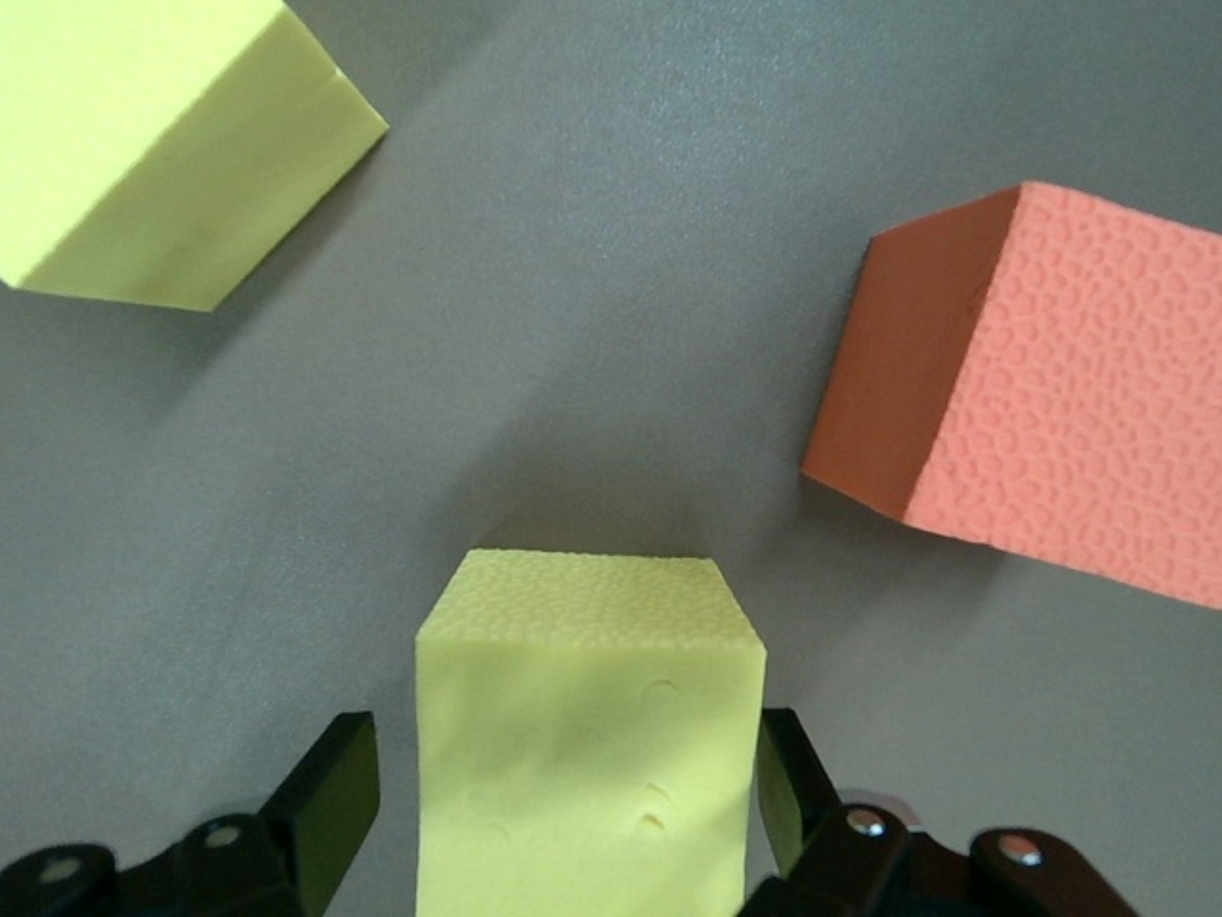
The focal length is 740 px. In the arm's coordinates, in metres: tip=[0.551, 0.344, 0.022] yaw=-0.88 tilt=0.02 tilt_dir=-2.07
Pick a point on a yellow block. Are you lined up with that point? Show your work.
Yellow block: at (583, 734)
Going straight down, the gripper lands at: (566, 731)
Gap right in the picture ≈ 0.004 m
Gap up in the picture ≈ 0.017 m
Picture right, in the arm's axes = (cos(yaw), sin(yaw)) = (cos(-0.88), sin(-0.88)) = (0.637, -0.771)
Picture up, in the arm's axes = (-sin(yaw), cos(yaw)) = (0.771, 0.637)
Move = gap right × picture right + gap up × picture up = 0.004 × (0.637, -0.771) + 0.017 × (0.771, 0.637) = (0.016, 0.008) m
New position = tip + move = (0.551, 0.344) + (0.016, 0.008) = (0.567, 0.352) m
Length of the move = √(0.016² + 0.008²) = 0.018 m
Lined up (within 0.02 m)? 0.018 < 0.02, so yes
